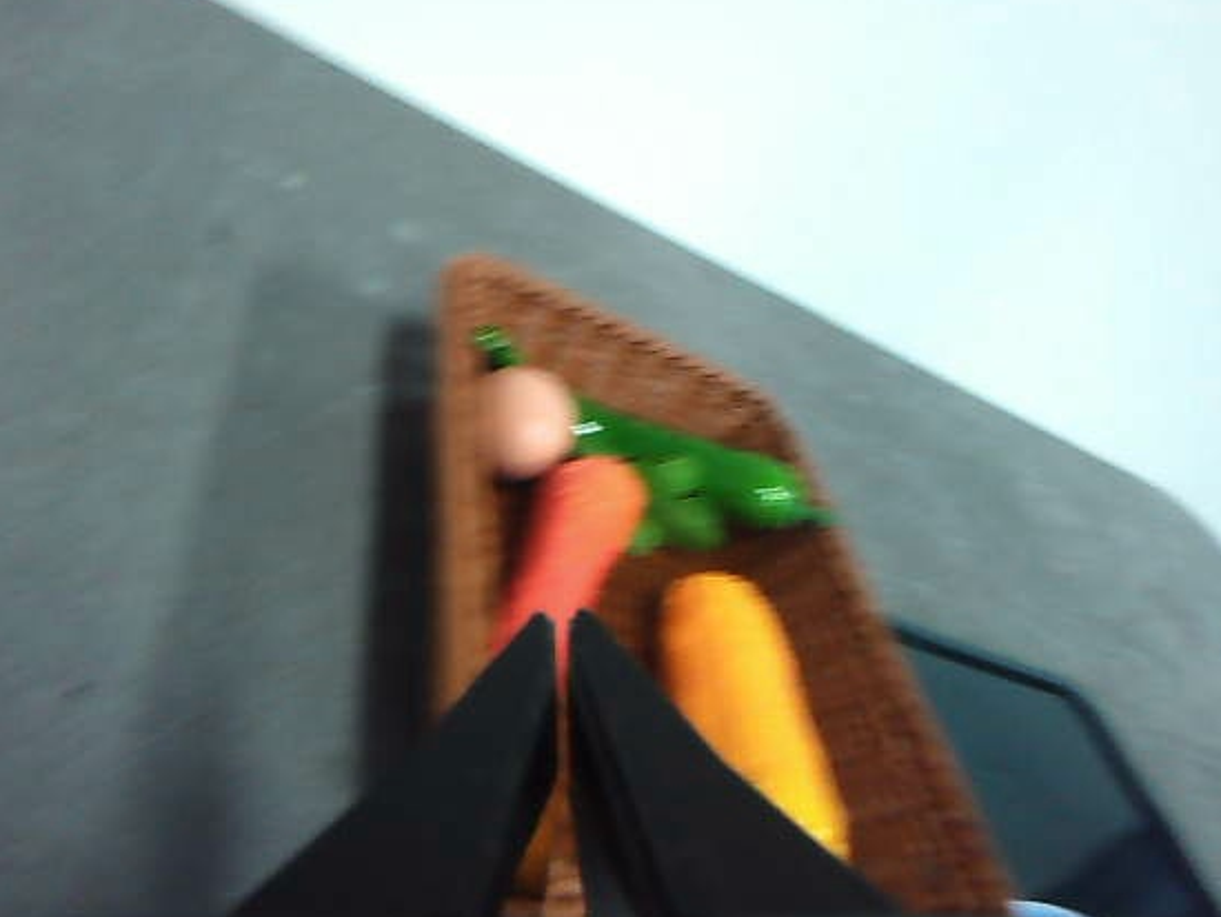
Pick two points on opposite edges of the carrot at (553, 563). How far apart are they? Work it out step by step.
Real span ≈ 3.0 cm
Edge pixels: (524, 551), (602, 585)
Span in pixels = √((602 − 524)² + (585 − 551)²) = 85 px
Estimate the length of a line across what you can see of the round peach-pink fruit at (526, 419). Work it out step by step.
Real span ≈ 4.6 cm
Edge pixels: (526, 367), (526, 478)
Span in pixels = 478 − 367 = 111 px
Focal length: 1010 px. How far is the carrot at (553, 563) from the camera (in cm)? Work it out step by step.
Depth = focal length × real span / span in pixels = 1010 × 3.0 / 85 = 35.6 cm
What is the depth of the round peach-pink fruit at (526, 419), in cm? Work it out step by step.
Depth = focal length × real span / span in pixels = 1010 × 4.6 / 111 = 41.9 cm
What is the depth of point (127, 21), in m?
0.573
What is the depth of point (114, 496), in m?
0.318
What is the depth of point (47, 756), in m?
0.248
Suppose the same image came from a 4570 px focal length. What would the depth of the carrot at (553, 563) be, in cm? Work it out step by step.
Depth = focal length × real span / span in pixels = 4570 × 3.0 / 85 = 161.3 cm
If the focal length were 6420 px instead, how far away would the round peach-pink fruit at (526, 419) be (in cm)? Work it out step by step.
Depth = focal length × real span / span in pixels = 6420 × 4.6 / 111 = 266.1 cm
